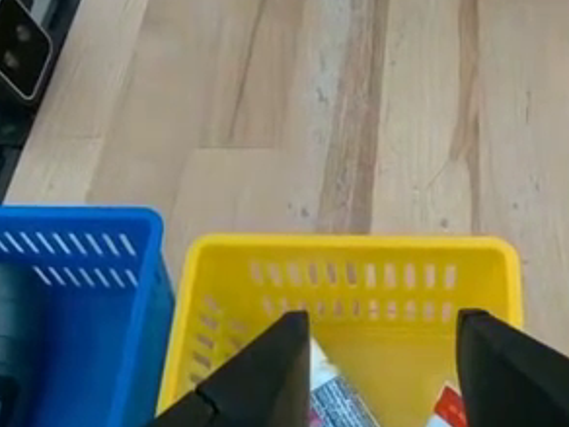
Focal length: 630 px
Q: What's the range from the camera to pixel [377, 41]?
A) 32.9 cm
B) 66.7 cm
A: A
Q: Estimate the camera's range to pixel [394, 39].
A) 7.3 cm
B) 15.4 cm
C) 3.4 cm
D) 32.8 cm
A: D
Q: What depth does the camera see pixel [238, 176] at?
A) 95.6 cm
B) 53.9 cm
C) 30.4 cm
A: C
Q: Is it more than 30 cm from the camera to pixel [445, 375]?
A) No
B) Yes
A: A
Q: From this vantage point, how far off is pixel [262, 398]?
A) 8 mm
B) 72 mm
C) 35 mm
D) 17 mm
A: B
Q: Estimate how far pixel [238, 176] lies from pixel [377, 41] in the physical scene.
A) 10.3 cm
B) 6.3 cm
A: A
